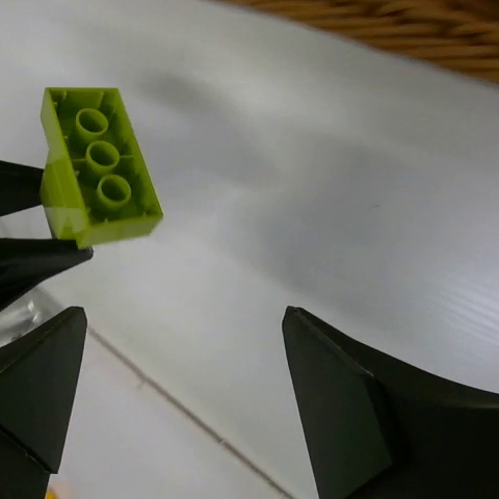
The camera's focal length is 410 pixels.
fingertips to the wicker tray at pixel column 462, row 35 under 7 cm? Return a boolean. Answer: false
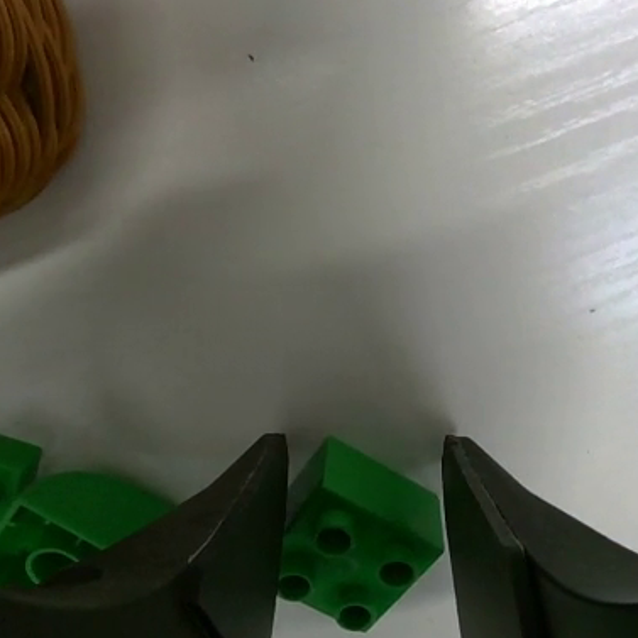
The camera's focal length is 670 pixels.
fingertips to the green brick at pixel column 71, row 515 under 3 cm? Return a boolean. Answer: false
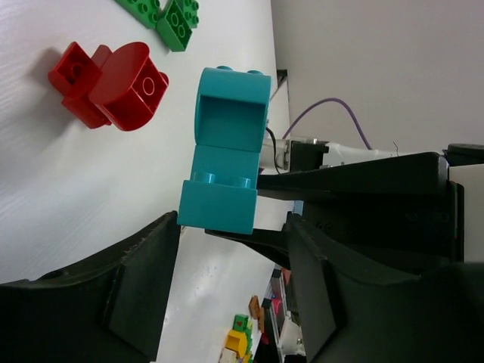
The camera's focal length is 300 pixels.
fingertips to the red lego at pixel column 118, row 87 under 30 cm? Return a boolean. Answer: true
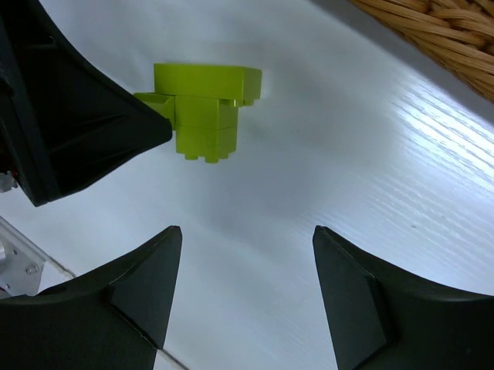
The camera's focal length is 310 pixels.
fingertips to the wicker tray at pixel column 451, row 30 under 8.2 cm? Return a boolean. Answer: false
